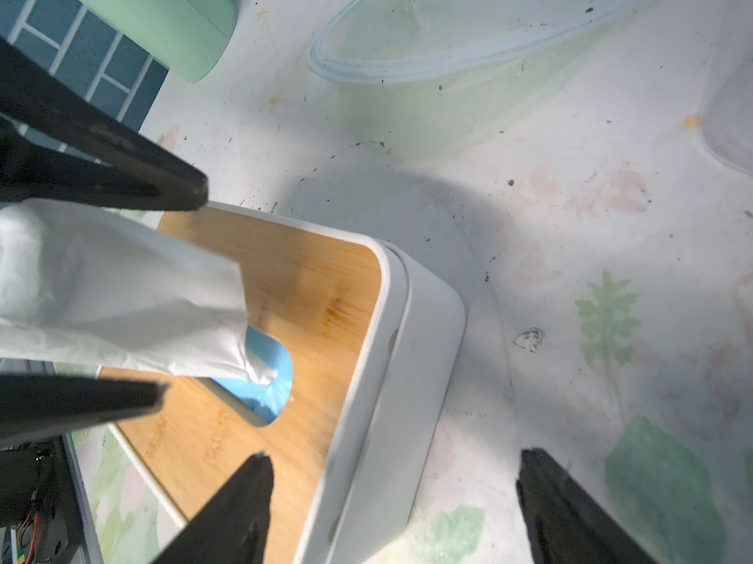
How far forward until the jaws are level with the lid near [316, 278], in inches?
1.9 in

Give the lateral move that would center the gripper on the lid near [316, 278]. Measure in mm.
27 mm left

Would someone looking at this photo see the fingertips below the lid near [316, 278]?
yes

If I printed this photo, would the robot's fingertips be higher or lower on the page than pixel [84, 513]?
higher

